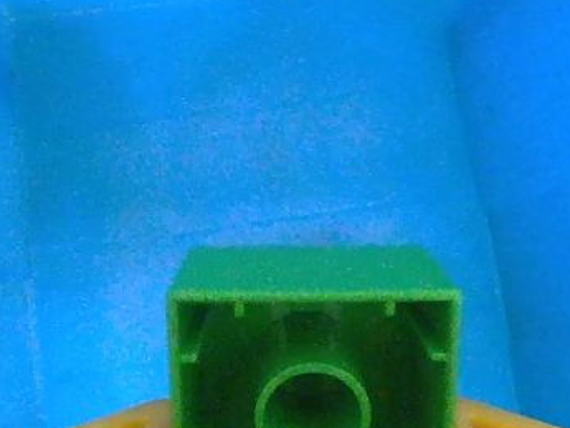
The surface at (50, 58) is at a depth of 0.182 m.
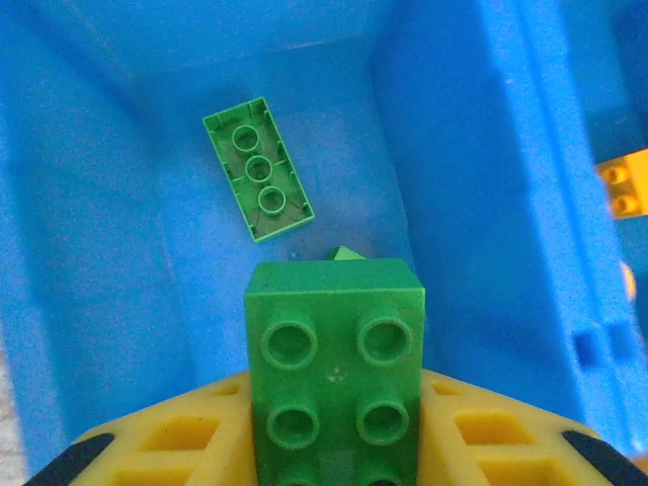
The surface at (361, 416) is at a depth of 0.069 m.
